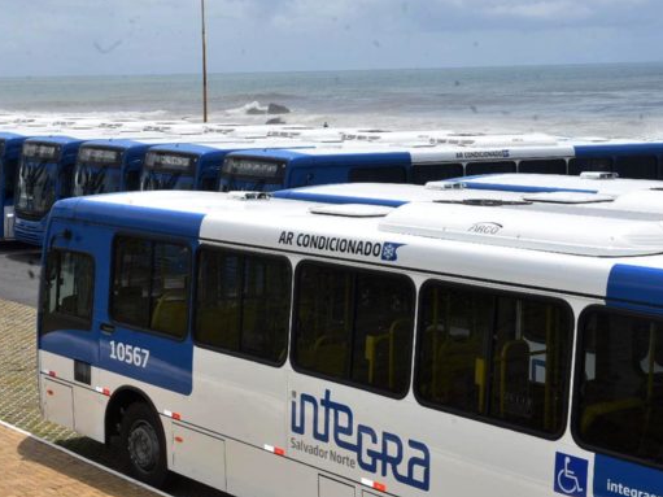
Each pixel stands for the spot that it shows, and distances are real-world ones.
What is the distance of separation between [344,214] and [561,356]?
2.94 metres

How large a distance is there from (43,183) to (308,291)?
64.1 ft

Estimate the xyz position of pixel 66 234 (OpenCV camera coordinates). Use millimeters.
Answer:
(-2538, -137, 12645)

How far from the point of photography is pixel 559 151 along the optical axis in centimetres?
2607

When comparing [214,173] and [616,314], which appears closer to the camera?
[616,314]

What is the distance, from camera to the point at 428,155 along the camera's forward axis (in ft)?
77.0

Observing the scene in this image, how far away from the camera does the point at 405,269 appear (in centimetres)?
905

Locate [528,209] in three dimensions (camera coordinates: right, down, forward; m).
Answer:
(1.54, -0.30, 10.46)

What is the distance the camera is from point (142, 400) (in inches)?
469

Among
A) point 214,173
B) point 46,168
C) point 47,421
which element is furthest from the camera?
point 46,168

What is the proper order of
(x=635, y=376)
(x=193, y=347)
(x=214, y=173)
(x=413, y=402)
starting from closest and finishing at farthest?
(x=635, y=376), (x=413, y=402), (x=193, y=347), (x=214, y=173)

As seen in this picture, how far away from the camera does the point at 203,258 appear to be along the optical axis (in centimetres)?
1099

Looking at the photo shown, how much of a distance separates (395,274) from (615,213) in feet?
5.96

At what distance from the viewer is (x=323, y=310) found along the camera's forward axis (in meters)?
9.78

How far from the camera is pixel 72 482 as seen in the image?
11762mm

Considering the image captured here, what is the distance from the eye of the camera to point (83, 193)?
2701 centimetres

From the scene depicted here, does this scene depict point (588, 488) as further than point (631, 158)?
No

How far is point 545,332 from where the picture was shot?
8.10m

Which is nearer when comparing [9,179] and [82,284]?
[82,284]

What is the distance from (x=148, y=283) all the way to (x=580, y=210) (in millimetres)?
3781

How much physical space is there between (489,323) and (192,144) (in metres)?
17.2

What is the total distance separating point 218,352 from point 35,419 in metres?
4.43

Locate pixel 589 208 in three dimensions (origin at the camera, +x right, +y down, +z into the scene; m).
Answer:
(2.04, -0.32, 10.60)
